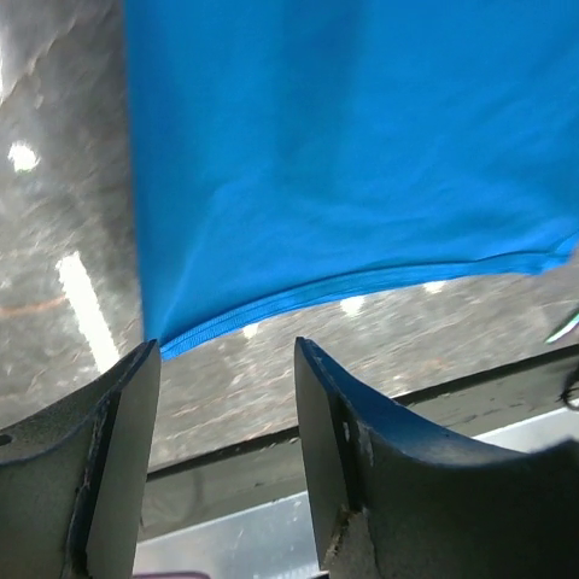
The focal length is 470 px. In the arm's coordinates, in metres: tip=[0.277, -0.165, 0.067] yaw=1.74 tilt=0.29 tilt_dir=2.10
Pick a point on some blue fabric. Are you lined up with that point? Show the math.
Blue fabric: at (333, 150)
Going straight down, the gripper lands at: (188, 243)
Offset right in the image ≈ 0.057 m
Offset up in the image ≈ 0.032 m
Image right, in the arm's axes = (cos(yaw), sin(yaw)) = (cos(1.74), sin(1.74)) = (-0.168, 0.986)
Image up, in the arm's axes = (-sin(yaw), cos(yaw)) = (-0.986, -0.168)
Move = offset right × image right + offset up × image up = 0.057 × (-0.168, 0.986) + 0.032 × (-0.986, -0.168) = (-0.041, 0.051) m
Goal = tip + move = (0.277, -0.165) + (-0.041, 0.051) = (0.236, -0.114) m
Distance to move = √((-0.041)² + 0.051²) = 0.065 m
Lined up (within 0.02 m)? 0.065 ≥ 0.02, so no
